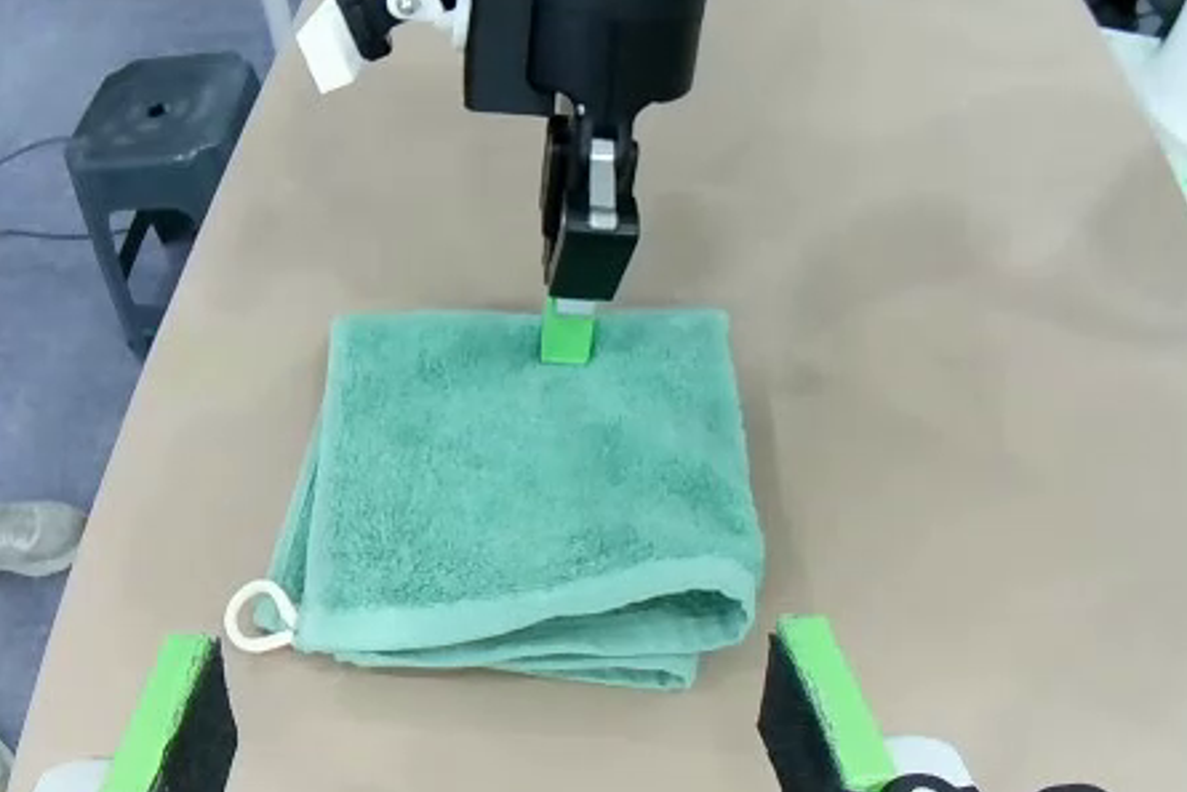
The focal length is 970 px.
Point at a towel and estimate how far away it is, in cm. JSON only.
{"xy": [508, 513], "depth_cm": 39.3}
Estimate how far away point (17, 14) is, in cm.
244.3
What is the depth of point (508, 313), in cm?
45.5
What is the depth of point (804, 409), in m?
0.427
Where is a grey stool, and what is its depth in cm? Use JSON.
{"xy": [164, 121], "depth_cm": 134.4}
